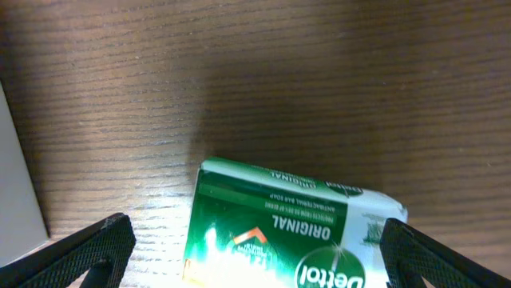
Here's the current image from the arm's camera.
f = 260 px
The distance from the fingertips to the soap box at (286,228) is 0.6 inches.
